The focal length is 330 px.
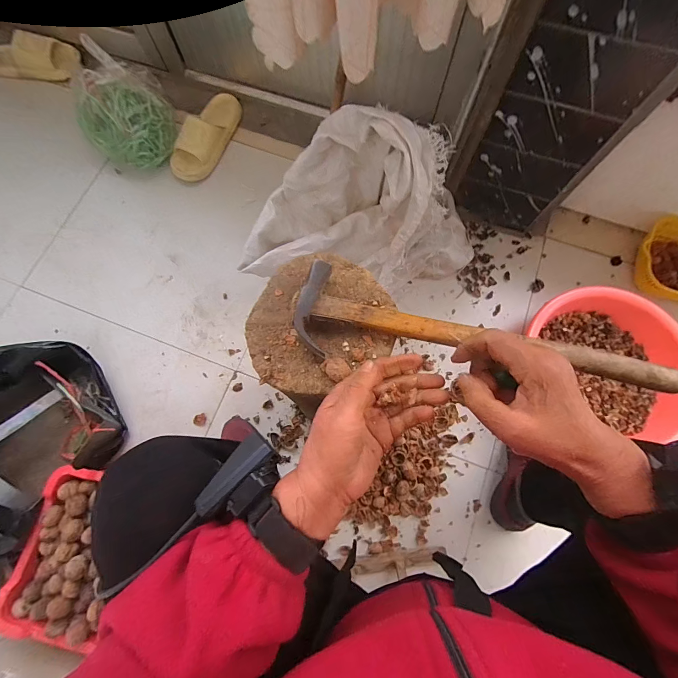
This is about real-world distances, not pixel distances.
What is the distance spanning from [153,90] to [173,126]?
8.2 centimetres

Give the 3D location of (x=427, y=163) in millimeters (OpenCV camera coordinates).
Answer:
(144, -285, 540)

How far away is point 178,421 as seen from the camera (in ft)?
2.452

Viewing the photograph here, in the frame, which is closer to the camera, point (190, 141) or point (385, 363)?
point (385, 363)

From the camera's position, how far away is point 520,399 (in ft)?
0.815

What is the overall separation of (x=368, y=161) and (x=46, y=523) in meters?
0.853

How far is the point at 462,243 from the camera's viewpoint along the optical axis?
2.592 ft

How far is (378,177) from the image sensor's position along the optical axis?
59.6 centimetres

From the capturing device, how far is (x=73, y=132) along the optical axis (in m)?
0.958

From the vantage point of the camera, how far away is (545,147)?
2.059 feet

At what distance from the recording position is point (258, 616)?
0.678ft

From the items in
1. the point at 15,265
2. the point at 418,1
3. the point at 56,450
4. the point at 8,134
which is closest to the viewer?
the point at 418,1

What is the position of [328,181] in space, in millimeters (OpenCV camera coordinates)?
(-18, -282, 594)

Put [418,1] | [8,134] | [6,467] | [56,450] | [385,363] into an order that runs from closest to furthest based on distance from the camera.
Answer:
[385,363] < [418,1] < [6,467] < [56,450] < [8,134]

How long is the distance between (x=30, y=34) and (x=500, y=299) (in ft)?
5.127

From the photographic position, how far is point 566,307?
70.9 cm

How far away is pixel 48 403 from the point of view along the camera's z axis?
66.6 centimetres

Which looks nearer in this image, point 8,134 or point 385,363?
point 385,363

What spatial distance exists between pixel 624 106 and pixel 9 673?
4.472 feet

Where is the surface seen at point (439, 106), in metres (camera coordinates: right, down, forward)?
(0.239, -0.554, 0.788)

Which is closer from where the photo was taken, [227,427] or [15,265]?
[227,427]

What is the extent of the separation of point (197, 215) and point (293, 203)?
0.375 meters

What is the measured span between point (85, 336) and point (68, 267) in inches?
8.16
